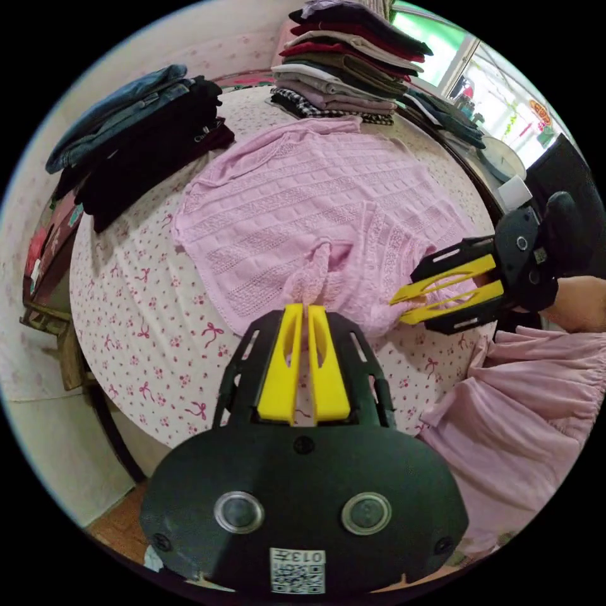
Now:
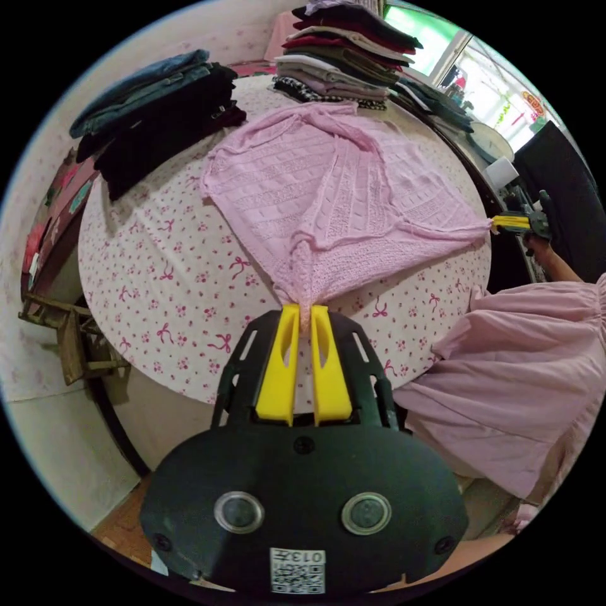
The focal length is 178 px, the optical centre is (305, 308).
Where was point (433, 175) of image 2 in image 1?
[444, 204]
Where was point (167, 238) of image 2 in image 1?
[143, 290]
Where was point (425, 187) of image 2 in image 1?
[435, 222]
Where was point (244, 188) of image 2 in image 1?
[220, 234]
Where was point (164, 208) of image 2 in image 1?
[141, 252]
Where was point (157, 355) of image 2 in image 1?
[141, 408]
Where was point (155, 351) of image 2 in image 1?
[139, 404]
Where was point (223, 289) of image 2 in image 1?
[196, 357]
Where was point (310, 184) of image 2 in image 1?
[294, 229]
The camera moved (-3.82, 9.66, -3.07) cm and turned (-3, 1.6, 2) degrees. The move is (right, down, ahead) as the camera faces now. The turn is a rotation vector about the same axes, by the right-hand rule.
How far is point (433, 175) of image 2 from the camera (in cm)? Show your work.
Same point in image 1: (444, 204)
Lens distortion: too large to triangulate
Depth by eye ≈ 36.5 cm
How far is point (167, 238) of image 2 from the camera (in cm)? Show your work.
Same point in image 1: (143, 290)
Lens distortion: too large to triangulate
Depth by eye ≈ 25.7 cm
